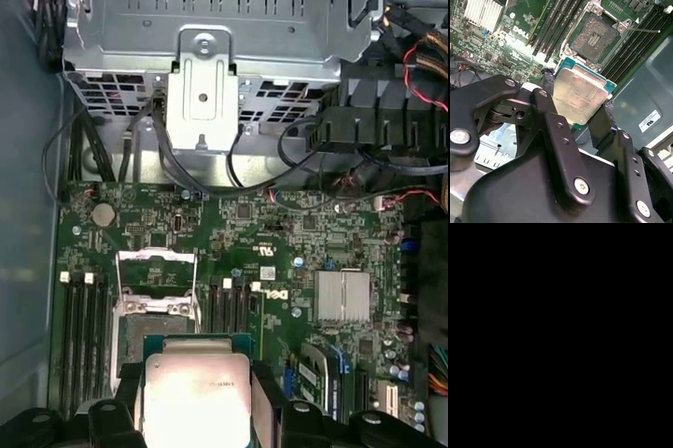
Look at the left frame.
Prompt: How much is the width of the finned heat sink seen at x=341, y=297? Use a full sentence.
Response: Width-wise, the finned heat sink seen at x=341, y=297 comes in at 4.6 cm.

Prompt: distance from the metal drive cage seen at x=270, y=37 to the finned heat sink seen at x=341, y=297? Use a full sentence.
Response: The distance separating the metal drive cage seen at x=270, y=37 and the finned heat sink seen at x=341, y=297 is roughly 21.3 cm.

Prompt: Quick one: depth of the metal drive cage seen at x=270, y=37? Use a full sentence.
Response: The metal drive cage seen at x=270, y=37 is at a depth of 25.3 cm.

